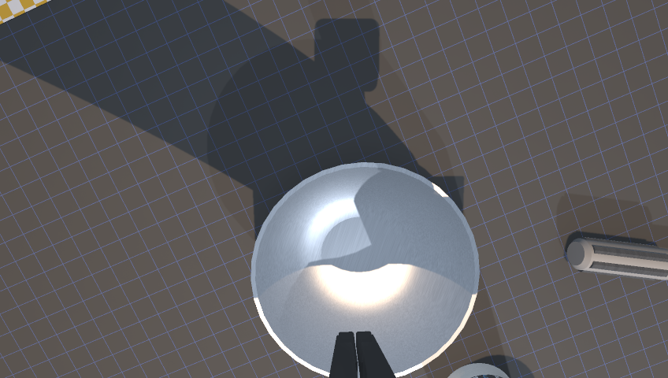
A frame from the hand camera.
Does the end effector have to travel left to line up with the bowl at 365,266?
no

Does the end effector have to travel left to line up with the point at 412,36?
no

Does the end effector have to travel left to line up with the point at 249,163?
yes

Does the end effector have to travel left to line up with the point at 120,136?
yes

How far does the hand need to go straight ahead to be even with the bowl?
0.118 metres

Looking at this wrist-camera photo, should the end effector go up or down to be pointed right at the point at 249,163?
up

